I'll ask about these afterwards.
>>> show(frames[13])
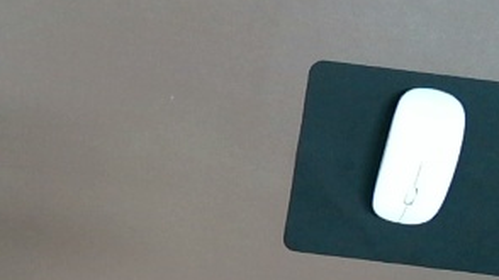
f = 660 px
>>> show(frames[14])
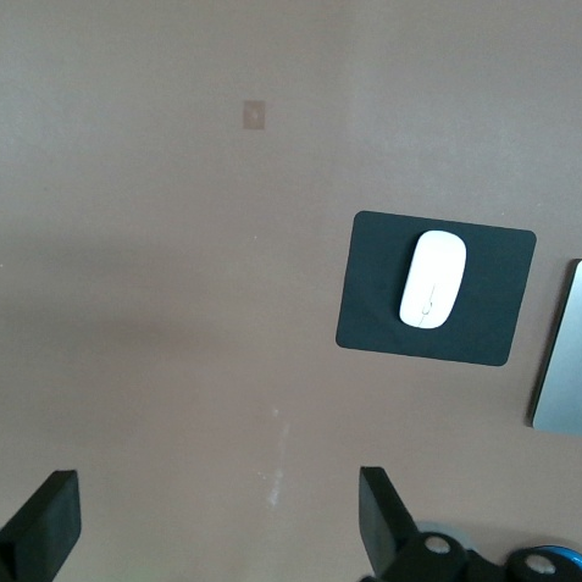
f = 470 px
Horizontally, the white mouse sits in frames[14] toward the right.
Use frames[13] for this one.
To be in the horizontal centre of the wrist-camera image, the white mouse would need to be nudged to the left.
